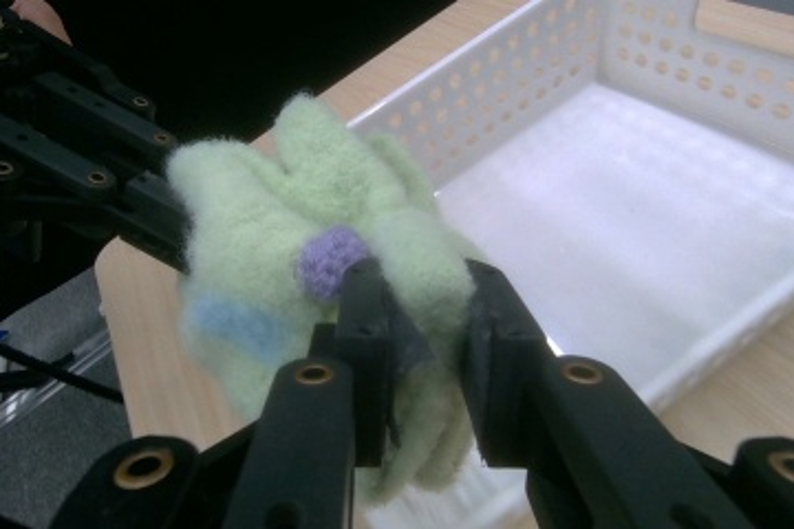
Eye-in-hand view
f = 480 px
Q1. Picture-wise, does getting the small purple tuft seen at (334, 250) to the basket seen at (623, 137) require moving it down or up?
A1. up

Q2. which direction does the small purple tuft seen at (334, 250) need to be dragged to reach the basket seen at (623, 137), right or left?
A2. right

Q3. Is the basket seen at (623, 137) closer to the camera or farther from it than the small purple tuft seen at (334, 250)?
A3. farther

